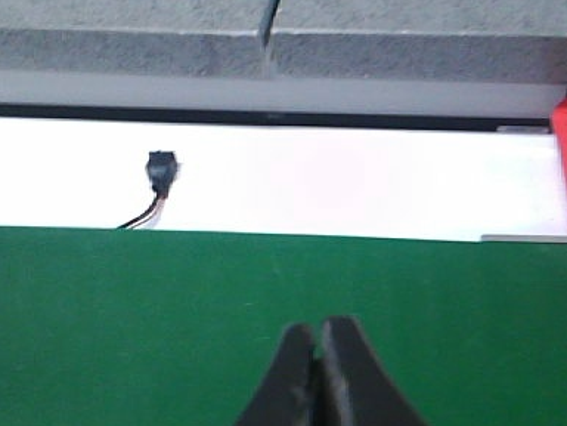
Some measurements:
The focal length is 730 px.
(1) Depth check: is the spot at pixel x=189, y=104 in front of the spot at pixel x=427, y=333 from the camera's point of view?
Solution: no
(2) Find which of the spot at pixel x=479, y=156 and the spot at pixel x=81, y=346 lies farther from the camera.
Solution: the spot at pixel x=479, y=156
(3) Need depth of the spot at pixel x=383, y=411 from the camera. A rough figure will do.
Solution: 3 inches
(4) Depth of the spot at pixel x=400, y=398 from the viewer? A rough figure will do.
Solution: 3 inches
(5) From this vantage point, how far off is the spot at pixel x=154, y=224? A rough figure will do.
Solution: 21 inches
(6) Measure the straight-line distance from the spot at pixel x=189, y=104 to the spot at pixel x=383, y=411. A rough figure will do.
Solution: 21 inches
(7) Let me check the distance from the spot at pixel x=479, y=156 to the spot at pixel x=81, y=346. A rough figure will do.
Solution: 12 inches
